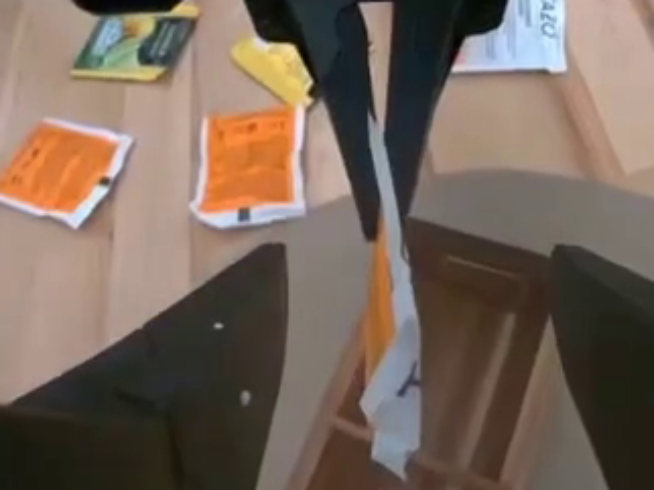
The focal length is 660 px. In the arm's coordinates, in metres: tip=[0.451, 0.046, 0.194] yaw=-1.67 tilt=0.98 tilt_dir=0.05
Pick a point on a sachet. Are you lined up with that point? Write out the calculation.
Sachet: pixel (386, 310)
Going straight down, the gripper lands at: (483, 456)
Error right in the image ≈ -0.010 m
Error up in the image ≈ 0.002 m
Image right, in the arm's axes = (cos(yaw), sin(yaw)) = (cos(-1.67), sin(-1.67)) = (-0.099, -0.995)
Image up, in the arm's axes = (-sin(yaw), cos(yaw)) = (0.995, -0.099)
Move = error right · image right + error up · image up = -0.010 · (-0.099, -0.995) + 0.002 · (0.995, -0.099) = (0.003, 0.010) m
Goal = tip + move = (0.451, 0.046) + (0.003, 0.010) = (0.454, 0.056) m
Distance to move = √(0.003² + 0.010²) = 0.010 m
Lined up (within 0.02 m)? 0.010 < 0.02, so yes
